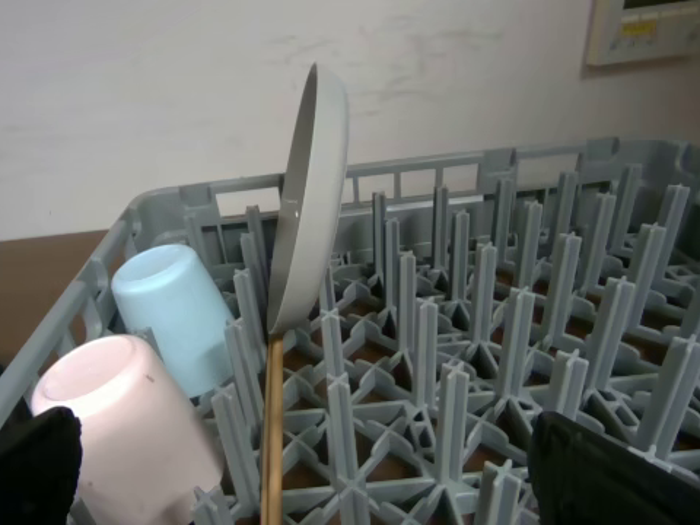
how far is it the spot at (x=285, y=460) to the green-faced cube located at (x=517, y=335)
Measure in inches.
No green-faced cube in this image.
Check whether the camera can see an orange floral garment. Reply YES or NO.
NO.
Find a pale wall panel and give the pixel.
(x=677, y=29)
